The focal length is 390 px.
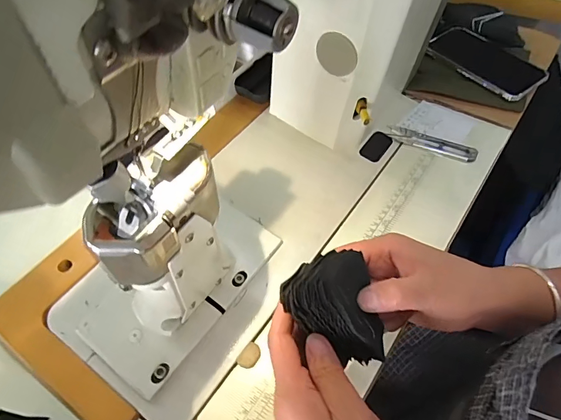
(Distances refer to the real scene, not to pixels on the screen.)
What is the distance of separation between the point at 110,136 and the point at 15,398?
0.325 m

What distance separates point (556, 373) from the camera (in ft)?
0.726

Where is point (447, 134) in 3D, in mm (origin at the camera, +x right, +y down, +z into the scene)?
(221, -101, 522)

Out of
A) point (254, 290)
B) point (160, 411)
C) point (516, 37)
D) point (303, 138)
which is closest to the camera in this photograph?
point (160, 411)

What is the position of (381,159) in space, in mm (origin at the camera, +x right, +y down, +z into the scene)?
(131, -65, 510)

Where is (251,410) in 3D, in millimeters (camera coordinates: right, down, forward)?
(-25, 177, 346)

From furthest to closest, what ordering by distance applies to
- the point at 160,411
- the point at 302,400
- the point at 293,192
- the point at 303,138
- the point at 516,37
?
the point at 516,37 → the point at 303,138 → the point at 293,192 → the point at 160,411 → the point at 302,400

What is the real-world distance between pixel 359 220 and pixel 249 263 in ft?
0.459

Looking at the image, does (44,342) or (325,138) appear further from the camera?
(325,138)

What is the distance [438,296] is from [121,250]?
0.686 feet

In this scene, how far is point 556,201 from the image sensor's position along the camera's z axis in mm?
532

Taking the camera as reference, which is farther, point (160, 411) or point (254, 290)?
point (254, 290)

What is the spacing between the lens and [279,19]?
0.142 meters

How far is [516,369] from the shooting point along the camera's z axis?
0.699 ft

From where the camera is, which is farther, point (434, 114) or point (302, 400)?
point (434, 114)

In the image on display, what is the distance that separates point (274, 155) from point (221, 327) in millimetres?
223

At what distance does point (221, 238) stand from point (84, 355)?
0.170 m

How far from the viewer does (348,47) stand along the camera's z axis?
0.391 m

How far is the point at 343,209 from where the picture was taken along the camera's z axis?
466 millimetres

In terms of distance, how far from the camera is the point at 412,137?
52.6 cm

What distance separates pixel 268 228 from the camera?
0.446 metres

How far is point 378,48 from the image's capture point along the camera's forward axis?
396mm

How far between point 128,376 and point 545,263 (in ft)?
1.485
